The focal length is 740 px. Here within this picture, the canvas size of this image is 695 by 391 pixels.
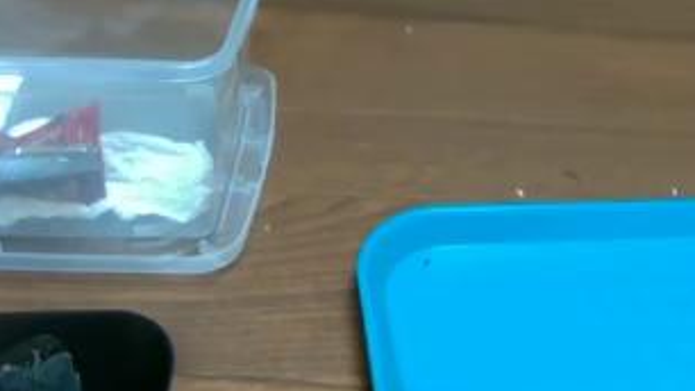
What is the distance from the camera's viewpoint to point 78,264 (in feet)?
1.151

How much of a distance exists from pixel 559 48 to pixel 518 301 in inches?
11.85

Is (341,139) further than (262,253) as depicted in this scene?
Yes

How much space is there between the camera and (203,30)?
474mm

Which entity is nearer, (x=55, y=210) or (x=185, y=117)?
(x=185, y=117)

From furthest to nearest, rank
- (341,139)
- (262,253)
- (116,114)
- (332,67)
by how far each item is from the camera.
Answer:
(332,67) → (341,139) → (262,253) → (116,114)

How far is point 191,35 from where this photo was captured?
476 millimetres

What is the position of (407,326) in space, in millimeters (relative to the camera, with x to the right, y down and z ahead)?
(27, 56, 328)

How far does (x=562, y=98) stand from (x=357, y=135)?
0.157 m

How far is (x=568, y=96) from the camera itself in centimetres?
51.3

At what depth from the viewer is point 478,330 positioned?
329 millimetres

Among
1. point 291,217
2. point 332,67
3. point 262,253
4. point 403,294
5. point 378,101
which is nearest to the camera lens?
point 403,294

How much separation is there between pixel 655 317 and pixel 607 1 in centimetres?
34.7

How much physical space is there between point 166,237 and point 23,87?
0.307 feet

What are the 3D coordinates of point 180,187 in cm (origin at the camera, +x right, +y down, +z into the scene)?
(-7.6, -0.4, 35.3)

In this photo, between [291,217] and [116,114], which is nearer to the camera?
[116,114]

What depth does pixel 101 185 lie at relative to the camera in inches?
13.29

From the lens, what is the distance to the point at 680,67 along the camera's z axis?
566 millimetres

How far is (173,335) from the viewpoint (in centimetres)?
32.5

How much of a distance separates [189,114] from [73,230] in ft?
0.275

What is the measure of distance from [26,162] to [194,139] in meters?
0.069

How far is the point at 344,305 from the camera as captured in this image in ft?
1.123

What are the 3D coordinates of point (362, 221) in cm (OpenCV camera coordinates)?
(0.9, 1.3, 39.1)
